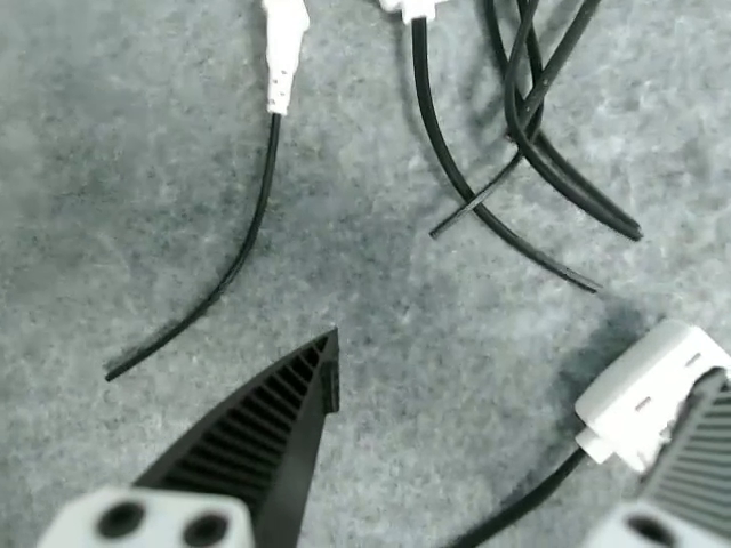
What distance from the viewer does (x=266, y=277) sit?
0.650ft

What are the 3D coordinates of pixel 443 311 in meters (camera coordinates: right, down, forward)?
(0.030, 0.014, 0.193)

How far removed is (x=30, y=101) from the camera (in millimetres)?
204

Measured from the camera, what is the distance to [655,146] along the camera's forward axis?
186 mm

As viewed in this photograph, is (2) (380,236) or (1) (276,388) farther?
(2) (380,236)

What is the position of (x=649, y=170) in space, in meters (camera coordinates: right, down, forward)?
(0.102, -0.037, 0.186)

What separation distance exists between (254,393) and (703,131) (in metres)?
0.180

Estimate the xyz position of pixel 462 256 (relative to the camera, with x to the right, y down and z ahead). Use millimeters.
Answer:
(36, -7, 192)

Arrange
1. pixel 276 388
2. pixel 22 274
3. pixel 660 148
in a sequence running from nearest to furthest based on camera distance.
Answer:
pixel 276 388, pixel 660 148, pixel 22 274

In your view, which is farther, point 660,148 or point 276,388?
point 660,148

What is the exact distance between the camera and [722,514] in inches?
2.92

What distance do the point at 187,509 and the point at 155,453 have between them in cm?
15.0

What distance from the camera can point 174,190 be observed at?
0.200m

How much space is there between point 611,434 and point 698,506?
0.106 m

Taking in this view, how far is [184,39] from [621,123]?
16.6 cm

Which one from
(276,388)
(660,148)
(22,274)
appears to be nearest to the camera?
(276,388)

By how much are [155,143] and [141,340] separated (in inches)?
3.04

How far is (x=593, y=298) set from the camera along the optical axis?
0.190 m

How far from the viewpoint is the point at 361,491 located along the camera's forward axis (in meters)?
0.199

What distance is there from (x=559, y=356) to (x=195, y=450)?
0.144m

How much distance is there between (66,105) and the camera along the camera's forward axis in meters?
0.203

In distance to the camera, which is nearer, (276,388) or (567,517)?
(276,388)

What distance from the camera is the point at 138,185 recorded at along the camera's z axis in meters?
0.201
